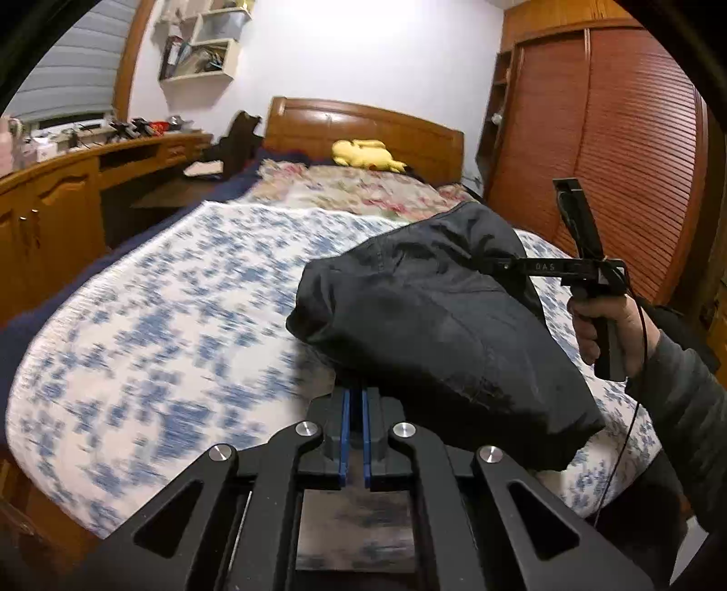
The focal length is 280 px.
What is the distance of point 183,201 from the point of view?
3.163ft

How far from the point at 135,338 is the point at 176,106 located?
83.31 inches

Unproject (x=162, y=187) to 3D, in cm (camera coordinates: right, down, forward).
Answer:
(-99.6, -61.5, 109.4)

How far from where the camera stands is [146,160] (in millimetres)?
895

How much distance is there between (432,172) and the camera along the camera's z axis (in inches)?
70.41

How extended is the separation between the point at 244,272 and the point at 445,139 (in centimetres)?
193.5

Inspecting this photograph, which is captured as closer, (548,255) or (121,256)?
(121,256)

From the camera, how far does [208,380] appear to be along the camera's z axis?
0.23 metres

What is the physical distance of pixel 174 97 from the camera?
1.27m

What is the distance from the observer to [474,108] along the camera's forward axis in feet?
5.30

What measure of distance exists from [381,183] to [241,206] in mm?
913

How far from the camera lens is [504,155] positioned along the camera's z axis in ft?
4.69

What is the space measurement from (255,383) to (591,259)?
33.3 cm

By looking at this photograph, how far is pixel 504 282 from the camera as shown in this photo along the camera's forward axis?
274mm

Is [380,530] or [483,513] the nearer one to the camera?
[483,513]

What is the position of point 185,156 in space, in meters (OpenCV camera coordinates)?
(-0.997, -0.881, 1.243)

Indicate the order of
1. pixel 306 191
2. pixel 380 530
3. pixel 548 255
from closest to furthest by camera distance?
pixel 380 530 → pixel 548 255 → pixel 306 191
